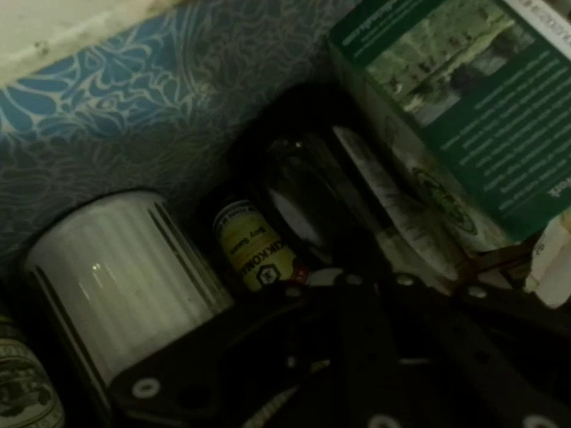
The spot at (x=405, y=89) or the spot at (x=235, y=227), farther from camera?
Answer:
spot at (x=235, y=227)
How much greater is the camera distance to the spot at (x=372, y=103) than to the spot at (x=33, y=100)? (in millimetres) Just the number.
Answer:
71
Is the spot at (x=122, y=392) more distant from the camera than 200 mm?
Answer:
no
Find the distance between the spot at (x=538, y=104) and the camera. (in millimetres) Just the number.
Answer:
158
what is distance of the spot at (x=498, y=95) to the camera
(in millimetres) Just the number.
Answer:
162
